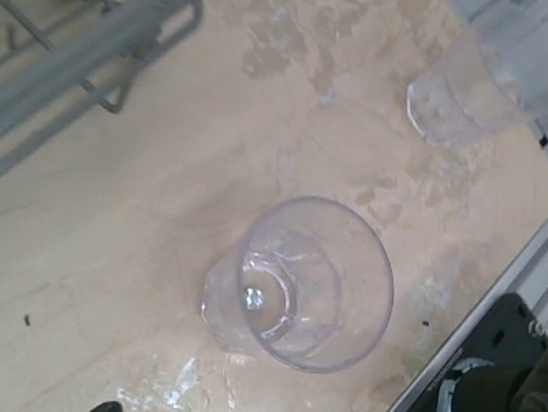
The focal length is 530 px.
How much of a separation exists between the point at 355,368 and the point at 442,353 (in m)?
0.07

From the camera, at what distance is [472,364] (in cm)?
36.4

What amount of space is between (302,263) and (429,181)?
0.444 feet

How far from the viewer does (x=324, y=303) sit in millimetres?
322

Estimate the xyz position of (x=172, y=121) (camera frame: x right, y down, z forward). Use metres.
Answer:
(-0.062, -0.052, 0.338)

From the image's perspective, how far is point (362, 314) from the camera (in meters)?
0.27

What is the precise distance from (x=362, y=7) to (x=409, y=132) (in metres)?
0.11

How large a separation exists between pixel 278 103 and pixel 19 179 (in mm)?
169

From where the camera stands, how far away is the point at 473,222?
41.9 centimetres

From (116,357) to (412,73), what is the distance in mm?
310

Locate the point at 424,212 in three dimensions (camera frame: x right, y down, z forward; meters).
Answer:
(0.115, 0.005, 0.400)

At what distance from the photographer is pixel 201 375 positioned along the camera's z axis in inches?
11.91

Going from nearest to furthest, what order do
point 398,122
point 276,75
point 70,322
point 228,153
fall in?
point 70,322 < point 228,153 < point 276,75 < point 398,122

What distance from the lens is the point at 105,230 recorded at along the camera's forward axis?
304 mm

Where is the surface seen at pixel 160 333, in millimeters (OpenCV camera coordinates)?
(-63, 71, 300)

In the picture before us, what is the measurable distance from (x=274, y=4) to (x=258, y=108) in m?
0.09

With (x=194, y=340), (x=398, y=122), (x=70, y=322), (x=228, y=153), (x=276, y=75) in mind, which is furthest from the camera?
(x=398, y=122)

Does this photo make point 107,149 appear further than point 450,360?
No

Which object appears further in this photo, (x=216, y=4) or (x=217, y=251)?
(x=216, y=4)

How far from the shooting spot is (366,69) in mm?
414

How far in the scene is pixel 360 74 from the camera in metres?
0.41

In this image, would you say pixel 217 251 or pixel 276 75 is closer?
pixel 217 251

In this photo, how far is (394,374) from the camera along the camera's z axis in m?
0.35
